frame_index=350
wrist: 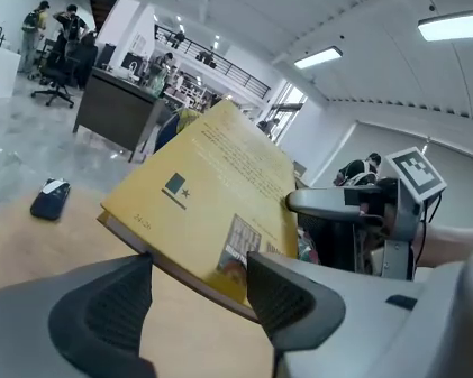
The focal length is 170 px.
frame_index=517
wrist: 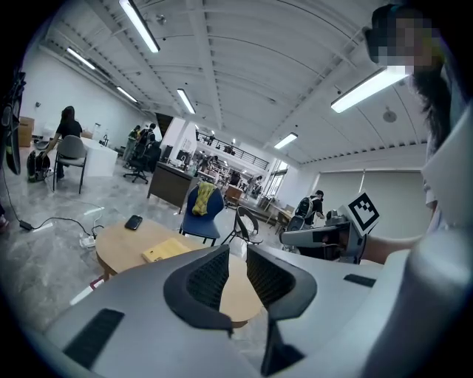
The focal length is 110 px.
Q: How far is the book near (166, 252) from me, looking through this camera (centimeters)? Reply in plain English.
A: The image puts the book near (166, 252) at a depth of 51.7 cm.
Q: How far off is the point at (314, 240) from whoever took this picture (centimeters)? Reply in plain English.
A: The point at (314, 240) sits 16.0 cm from the camera.
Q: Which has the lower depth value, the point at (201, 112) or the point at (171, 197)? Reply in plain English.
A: Of the point at (201, 112) and the point at (171, 197), the one in front from the camera's view is the point at (171, 197).
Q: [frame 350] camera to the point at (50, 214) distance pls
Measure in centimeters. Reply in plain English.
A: The camera sees the point at (50, 214) at a depth of 28.1 cm.
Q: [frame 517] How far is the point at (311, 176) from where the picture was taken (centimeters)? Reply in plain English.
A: By my estimate, the point at (311, 176) is 375.7 cm from the camera.
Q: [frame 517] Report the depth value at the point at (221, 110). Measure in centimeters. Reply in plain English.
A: The camera is separated from the point at (221, 110) by 313.4 cm.
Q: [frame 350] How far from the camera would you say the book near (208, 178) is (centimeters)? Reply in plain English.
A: The book near (208, 178) sits 11.8 cm from the camera.
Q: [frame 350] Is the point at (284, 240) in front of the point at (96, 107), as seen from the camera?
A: Yep.
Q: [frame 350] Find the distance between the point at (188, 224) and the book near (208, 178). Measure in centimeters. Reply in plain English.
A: The real-world distance between the point at (188, 224) and the book near (208, 178) is approximately 3.5 cm.
